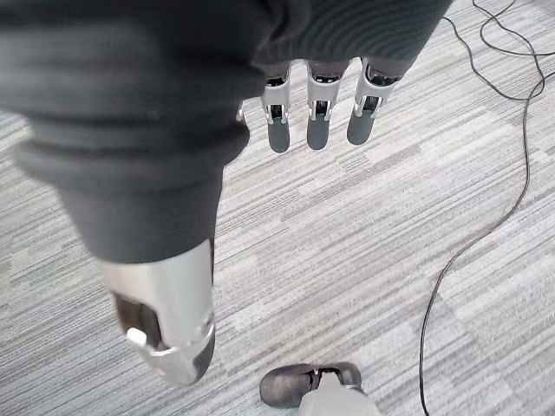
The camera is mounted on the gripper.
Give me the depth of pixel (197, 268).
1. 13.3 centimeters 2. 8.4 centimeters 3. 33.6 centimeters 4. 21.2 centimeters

2. 8.4 centimeters

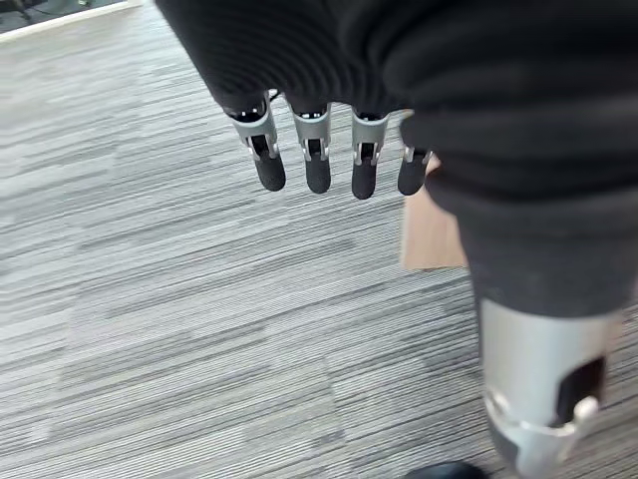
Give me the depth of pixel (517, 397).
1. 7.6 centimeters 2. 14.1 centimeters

1. 7.6 centimeters

